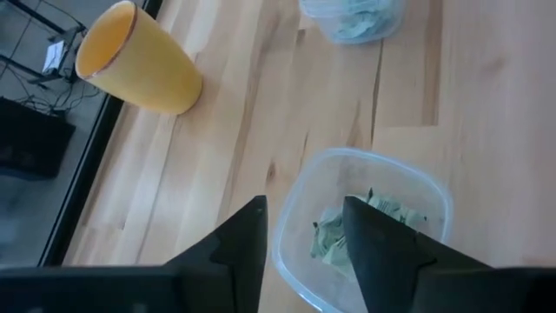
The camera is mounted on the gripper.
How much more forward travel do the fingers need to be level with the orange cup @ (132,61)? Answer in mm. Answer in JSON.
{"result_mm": 166}
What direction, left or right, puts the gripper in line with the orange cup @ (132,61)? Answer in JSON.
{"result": "left"}
